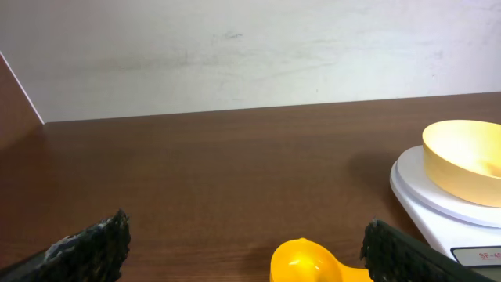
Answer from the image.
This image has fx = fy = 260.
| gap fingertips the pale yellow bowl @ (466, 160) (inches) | 13.8 |
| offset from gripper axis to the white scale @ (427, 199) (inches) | right 7.7; down 4.3 |
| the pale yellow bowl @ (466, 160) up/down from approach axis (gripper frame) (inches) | down 3.5 |
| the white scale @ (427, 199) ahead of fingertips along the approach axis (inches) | 6.0 |
